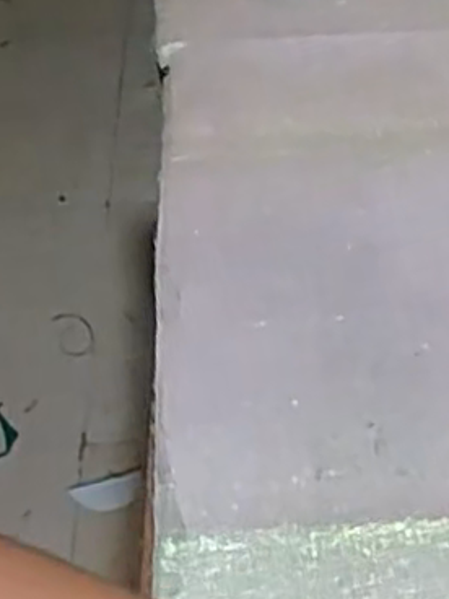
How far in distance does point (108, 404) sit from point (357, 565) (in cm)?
95.0

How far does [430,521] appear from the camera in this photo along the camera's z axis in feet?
1.863

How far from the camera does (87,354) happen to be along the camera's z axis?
5.007ft

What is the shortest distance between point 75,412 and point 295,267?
878 mm

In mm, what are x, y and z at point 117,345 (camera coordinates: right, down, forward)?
(-150, 63, 1519)

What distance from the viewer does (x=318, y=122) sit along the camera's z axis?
73.9cm

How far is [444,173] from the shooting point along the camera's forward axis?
69.9 centimetres

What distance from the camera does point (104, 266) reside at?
158.7 cm

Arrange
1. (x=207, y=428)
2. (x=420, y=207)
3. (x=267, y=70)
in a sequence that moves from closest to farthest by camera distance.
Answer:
(x=207, y=428), (x=420, y=207), (x=267, y=70)

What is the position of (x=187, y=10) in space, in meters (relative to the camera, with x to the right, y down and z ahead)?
(-0.029, -0.222, 0.792)

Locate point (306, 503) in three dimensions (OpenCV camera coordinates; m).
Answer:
(0.045, 0.108, 0.579)

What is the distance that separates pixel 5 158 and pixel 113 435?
566 mm

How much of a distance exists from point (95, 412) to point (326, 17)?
831 millimetres

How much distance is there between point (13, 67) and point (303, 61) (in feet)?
4.060

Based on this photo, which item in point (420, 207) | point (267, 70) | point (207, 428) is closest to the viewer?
point (207, 428)

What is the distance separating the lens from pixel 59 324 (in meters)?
1.559

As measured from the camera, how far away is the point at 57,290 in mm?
1585

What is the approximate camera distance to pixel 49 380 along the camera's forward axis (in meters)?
1.521

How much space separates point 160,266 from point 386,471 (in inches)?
7.27

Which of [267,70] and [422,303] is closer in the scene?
[422,303]

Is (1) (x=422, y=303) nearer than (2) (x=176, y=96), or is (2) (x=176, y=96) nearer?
(1) (x=422, y=303)

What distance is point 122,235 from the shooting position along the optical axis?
162.0cm

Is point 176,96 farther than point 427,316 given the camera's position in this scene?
Yes
